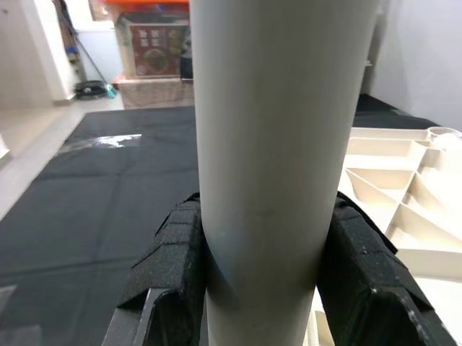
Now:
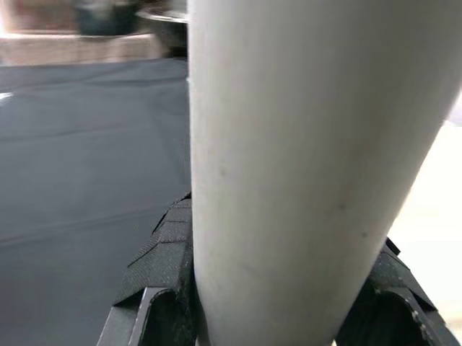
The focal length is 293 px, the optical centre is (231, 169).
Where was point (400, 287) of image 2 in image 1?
on the gripper
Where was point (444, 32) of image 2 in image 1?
out of view
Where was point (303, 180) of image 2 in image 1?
out of view
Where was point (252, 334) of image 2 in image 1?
out of view
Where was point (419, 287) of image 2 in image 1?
on the gripper
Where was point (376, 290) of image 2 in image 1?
on the gripper
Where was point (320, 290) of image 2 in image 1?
out of view
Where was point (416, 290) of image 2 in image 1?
on the gripper
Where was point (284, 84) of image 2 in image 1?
out of view
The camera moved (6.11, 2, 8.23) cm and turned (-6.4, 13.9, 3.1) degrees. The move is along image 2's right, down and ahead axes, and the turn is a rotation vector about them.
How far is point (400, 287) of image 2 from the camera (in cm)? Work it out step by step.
In image 1: it moves with the camera, so can't triangulate
Estimated depth ~ 6.1 cm
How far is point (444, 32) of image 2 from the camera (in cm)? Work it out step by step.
In image 1: out of view, so can't triangulate
Estimated depth ~ 4.4 cm
